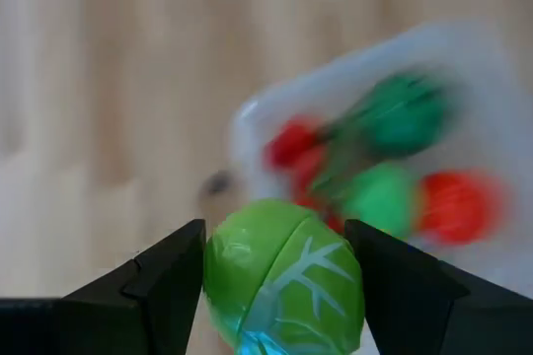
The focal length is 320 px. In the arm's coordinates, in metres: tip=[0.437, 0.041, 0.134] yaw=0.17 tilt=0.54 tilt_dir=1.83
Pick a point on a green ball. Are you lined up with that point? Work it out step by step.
Green ball: at (281, 276)
Spot straight below the gripper: (281, 236)
Gap right in the image ≈ -0.001 m
Gap up in the image ≈ -0.011 m
Image right, in the arm's axes = (cos(yaw), sin(yaw)) = (cos(0.17), sin(0.17)) = (0.986, 0.169)
Image up, in the arm's axes = (-sin(yaw), cos(yaw)) = (-0.169, 0.986)
Move = gap right × image right + gap up × image up = -0.001 × (0.986, 0.169) + (-0.011) × (-0.169, 0.986) = (0.001, -0.011) m
New position = tip + move = (0.437, 0.041) + (0.001, -0.011) = (0.438, 0.030) m
Length of the move = √(0.001² + (-0.011)²) = 0.011 m
Lined up (within 0.02 m)? 0.011 < 0.02, so yes
